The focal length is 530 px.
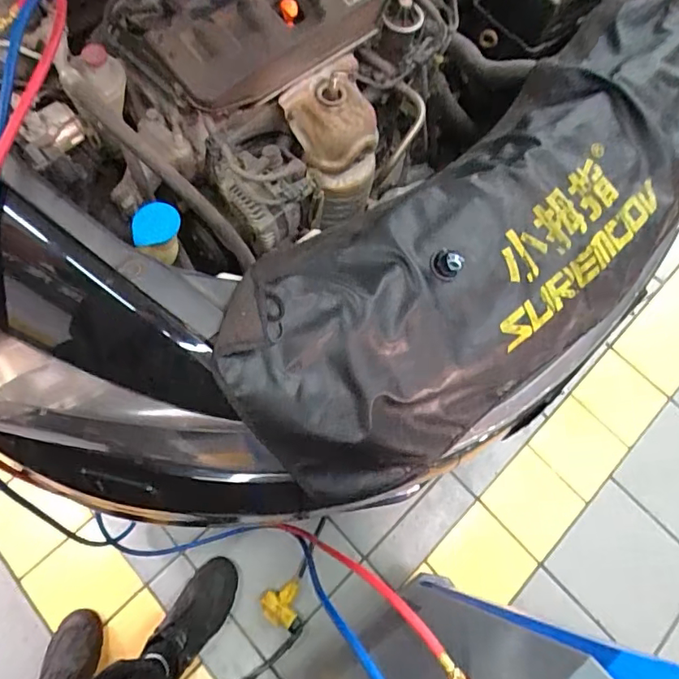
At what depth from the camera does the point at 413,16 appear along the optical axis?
86.6cm

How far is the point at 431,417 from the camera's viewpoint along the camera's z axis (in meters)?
0.761

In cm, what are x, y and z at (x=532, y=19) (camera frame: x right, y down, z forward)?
(37.3, -62.2, 99.6)

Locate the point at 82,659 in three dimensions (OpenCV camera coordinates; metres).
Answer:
(-0.543, 0.669, 1.144)

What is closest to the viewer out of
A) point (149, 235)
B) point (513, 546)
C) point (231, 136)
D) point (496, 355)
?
point (149, 235)

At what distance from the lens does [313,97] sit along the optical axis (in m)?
0.846

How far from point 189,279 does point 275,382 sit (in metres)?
0.160

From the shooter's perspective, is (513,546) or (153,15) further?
(513,546)

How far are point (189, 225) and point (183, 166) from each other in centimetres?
16.9

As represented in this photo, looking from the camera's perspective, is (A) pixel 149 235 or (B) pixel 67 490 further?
(B) pixel 67 490

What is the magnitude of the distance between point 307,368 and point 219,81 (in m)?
0.458

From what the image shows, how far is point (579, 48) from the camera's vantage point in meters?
0.919

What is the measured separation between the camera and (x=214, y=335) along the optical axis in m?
0.607

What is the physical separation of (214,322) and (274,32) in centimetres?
49.4

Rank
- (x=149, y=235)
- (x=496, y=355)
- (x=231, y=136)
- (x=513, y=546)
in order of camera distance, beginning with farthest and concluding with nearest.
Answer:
1. (x=513, y=546)
2. (x=231, y=136)
3. (x=496, y=355)
4. (x=149, y=235)

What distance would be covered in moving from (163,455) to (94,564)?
2.498ft

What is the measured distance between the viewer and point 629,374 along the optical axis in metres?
1.549

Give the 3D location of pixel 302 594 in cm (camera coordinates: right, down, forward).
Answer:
(-8.7, 57.8, 125.3)

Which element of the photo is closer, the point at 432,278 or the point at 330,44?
the point at 432,278

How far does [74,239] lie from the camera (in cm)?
57.9

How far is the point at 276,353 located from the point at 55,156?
1.351ft

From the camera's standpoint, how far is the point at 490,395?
80.5cm

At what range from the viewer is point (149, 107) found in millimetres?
817
